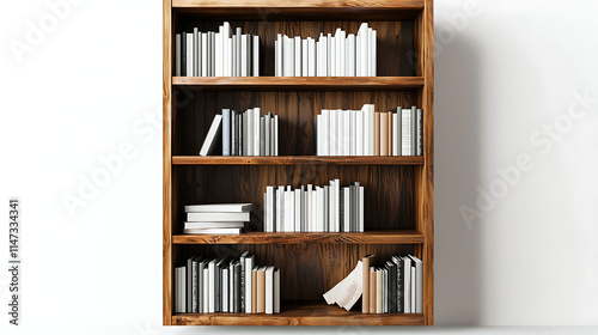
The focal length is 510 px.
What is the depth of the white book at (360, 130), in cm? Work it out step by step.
Opposite edges: (359, 110), (359, 155)
True span ≈ 19.0 cm
Span in pixels = 155 - 110 = 45 px
Depth = focal length × true span / span in pixels = 510 × 19.0 / 45 = 215.3 cm
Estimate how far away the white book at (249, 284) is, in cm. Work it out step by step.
Opposite edges: (249, 256), (249, 313)
True span ≈ 23.7 cm
Span in pixels = 313 - 256 = 57 px
Depth = focal length × true span / span in pixels = 510 × 23.7 / 57 = 212.1 cm
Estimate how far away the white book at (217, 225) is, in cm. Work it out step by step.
Opposite edges: (184, 225), (244, 225)
True span ≈ 25.5 cm
Span in pixels = 244 - 184 = 60 px
Depth = focal length × true span / span in pixels = 510 × 25.5 / 60 = 216.8 cm
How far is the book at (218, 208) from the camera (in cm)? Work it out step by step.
Opposite edges: (184, 207), (252, 207)
True span ≈ 29.0 cm
Span in pixels = 252 - 184 = 68 px
Depth = focal length × true span / span in pixels = 510 × 29.0 / 68 = 217.5 cm
